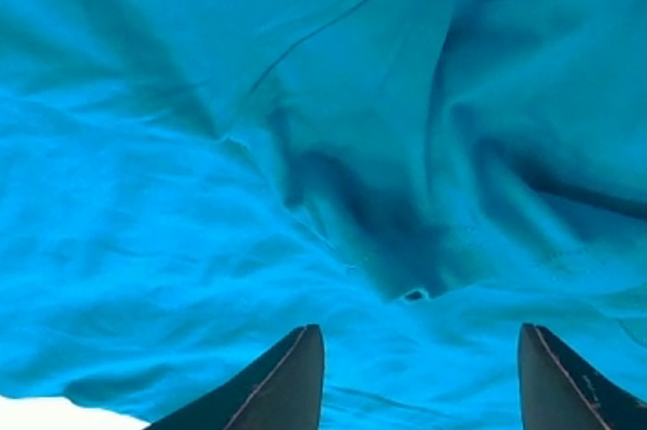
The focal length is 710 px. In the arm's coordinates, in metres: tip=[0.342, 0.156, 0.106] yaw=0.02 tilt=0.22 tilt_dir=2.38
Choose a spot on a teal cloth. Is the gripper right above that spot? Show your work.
Teal cloth: at (205, 82)
Where the gripper would land: (463, 130)
Offset right in the image ≈ -0.081 m
Offset up in the image ≈ 0.008 m
Image right, in the arm's axes = (cos(yaw), sin(yaw)) = (cos(0.02), sin(0.02)) = (1.000, 0.020)
Image up, in the arm's axes = (-sin(yaw), cos(yaw)) = (-0.020, 1.000)
Move = offset right × image right + offset up × image up = -0.081 × (1.000, 0.020) + 0.008 × (-0.020, 1.000) = (-0.081, 0.006) m
Target = tip + move = (0.342, 0.156) + (-0.081, 0.006) = (0.261, 0.162) m
Length of the move = √((-0.081)² + 0.006²) = 0.081 m
Lined up (within 0.02 m)? 0.081 ≥ 0.02, so no
